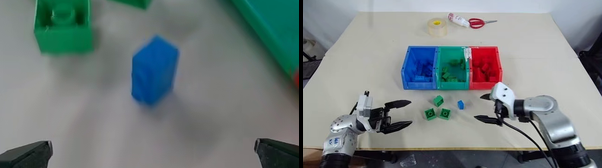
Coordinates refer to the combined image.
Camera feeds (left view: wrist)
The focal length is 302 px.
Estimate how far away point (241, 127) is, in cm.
17.4
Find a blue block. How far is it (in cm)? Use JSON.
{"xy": [155, 70], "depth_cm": 15.0}
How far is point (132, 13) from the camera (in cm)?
21.7
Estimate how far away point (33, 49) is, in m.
0.199
